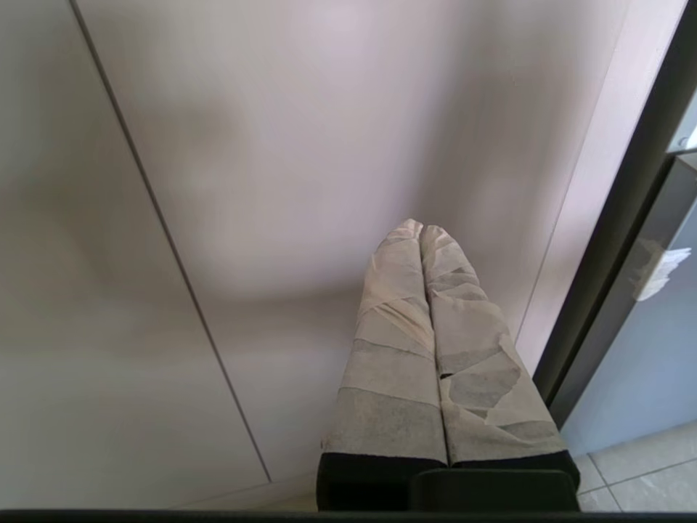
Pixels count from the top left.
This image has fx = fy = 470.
Can you tell how far the spot at [194, 250] is from the camera in meters?

Roughly 0.481 m

Can you tell how far the spot at [312, 102] is from the camera in meters?

Roughly 0.404 m

Can you tell how far the spot at [344, 229] is from the camera in meters?

Roughly 0.509 m

Can you tell how far the spot at [626, 263] is from the camera in meters?

Roughly 0.617 m

Can you tell how far the spot at [128, 72] is from the camera in meters?

Roughly 0.355 m

Can you tell how far the spot at [635, 133] is from the camera in meters?

Roughly 0.542 m

what is distance between the spot at [626, 263] and the spot at [635, 133]
In meters, please.

Roughly 0.175 m

